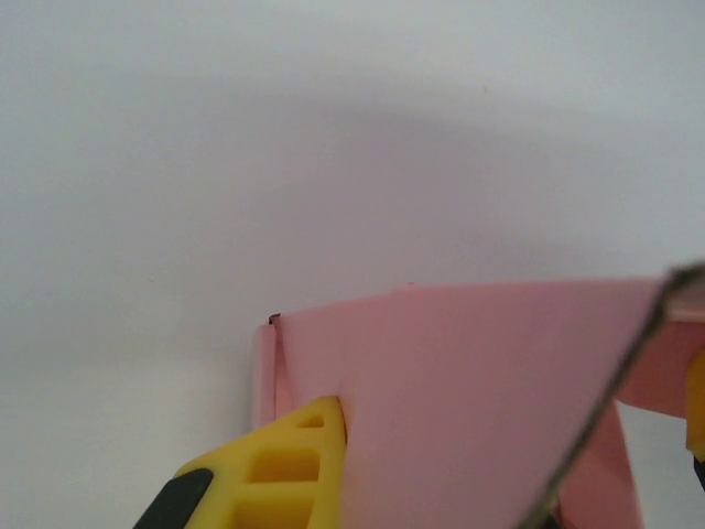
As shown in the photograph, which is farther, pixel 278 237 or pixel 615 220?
pixel 615 220

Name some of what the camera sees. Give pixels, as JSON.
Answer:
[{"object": "raised pink wall", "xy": [473, 397]}]

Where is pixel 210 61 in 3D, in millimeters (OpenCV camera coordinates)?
(-74, -109, 230)

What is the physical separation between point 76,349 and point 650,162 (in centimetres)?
36.6

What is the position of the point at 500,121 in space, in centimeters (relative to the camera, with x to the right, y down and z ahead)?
(9.8, -9.1, 27.6)

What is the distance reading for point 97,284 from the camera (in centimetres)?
18.3

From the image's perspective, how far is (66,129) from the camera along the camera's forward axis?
0.198 meters

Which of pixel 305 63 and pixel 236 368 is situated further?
pixel 305 63

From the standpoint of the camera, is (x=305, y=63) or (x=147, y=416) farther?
(x=305, y=63)

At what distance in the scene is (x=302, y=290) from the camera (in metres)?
0.207

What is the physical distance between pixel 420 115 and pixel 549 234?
106mm

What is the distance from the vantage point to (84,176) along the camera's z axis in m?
0.194

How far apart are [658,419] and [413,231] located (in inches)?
6.91

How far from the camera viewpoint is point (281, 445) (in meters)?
0.081

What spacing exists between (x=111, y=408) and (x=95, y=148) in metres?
0.117

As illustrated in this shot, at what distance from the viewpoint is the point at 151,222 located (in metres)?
0.197

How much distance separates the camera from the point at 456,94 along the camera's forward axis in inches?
10.71

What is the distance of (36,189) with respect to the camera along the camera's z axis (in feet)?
0.614
